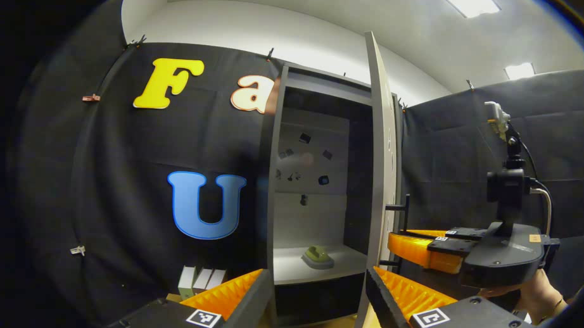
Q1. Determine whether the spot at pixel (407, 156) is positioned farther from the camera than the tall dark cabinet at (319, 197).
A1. yes

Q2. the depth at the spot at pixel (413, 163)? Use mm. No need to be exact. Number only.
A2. 1197

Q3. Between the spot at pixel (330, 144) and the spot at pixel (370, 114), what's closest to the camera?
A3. spot at pixel (370, 114)

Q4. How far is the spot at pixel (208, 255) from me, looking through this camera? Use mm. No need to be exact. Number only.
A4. 729

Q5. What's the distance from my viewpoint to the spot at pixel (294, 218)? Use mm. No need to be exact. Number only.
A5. 757

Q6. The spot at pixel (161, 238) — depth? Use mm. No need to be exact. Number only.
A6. 658

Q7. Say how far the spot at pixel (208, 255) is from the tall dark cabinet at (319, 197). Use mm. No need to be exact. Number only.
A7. 557

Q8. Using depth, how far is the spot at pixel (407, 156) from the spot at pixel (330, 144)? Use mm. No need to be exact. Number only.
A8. 766

